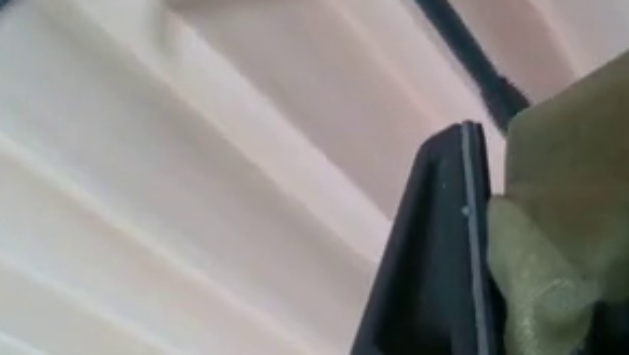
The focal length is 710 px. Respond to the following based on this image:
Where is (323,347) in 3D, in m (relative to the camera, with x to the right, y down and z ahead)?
(0.015, 0.245, 1.042)

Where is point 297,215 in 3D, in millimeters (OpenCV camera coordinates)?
(-18, 46, 896)

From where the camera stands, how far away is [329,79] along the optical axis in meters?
0.73

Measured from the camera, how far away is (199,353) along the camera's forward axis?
107.4 cm

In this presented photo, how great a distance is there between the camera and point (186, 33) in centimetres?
67.9

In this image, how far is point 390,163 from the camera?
2.608 ft

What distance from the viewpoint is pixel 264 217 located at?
2.910ft

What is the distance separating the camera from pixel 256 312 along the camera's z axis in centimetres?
98.9

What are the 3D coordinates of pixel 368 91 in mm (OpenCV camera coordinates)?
(58, -91, 752)

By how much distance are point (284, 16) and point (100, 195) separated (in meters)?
0.31

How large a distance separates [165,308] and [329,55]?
459 mm

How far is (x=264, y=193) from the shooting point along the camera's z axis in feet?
2.88

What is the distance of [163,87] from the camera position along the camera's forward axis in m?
0.78

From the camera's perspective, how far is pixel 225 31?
68.2 cm
